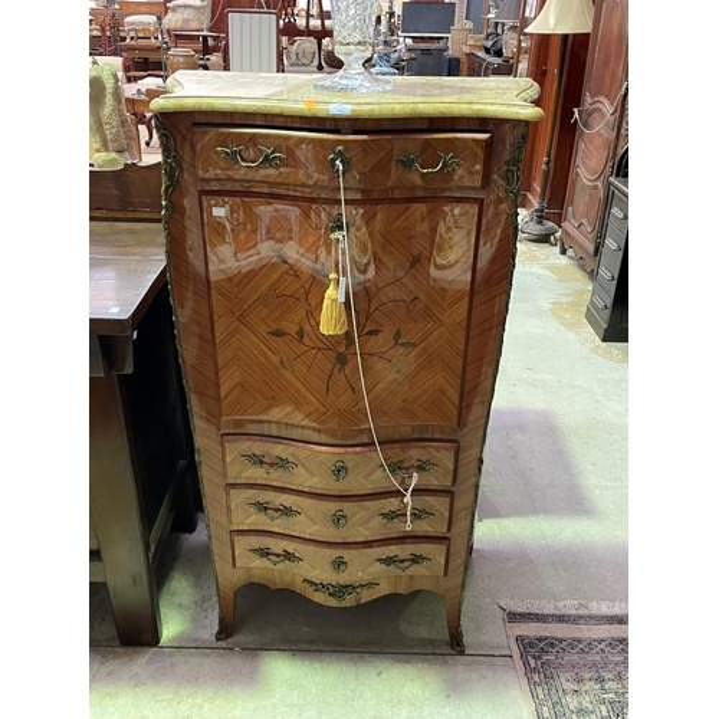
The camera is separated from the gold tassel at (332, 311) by 195.7cm.
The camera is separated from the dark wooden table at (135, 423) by 237.7cm.
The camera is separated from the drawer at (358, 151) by 184.2cm.
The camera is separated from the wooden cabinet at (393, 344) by 205.7cm.
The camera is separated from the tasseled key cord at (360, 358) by 206.4cm.
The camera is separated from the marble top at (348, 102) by 183.7cm.
